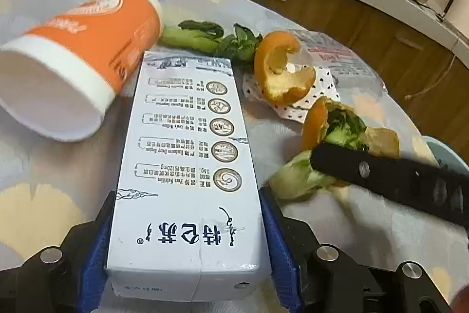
> How wide is the milk carton seen at (x=186, y=170) where the fingers would close on it in cm?
I'd estimate 5.3 centimeters.
